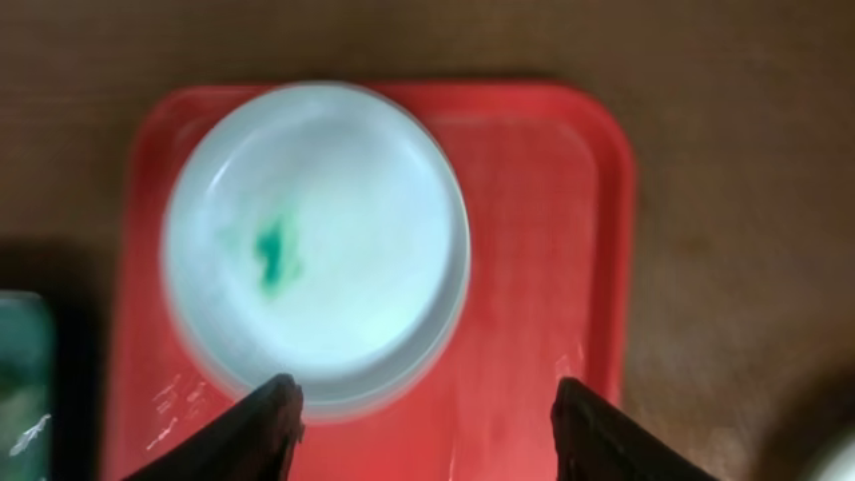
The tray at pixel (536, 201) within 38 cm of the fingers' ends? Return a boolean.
True

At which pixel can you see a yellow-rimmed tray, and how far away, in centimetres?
Yellow-rimmed tray not found.

